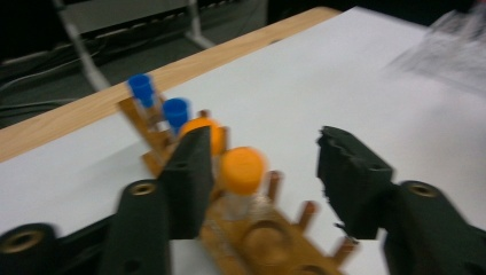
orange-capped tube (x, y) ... (241, 174)
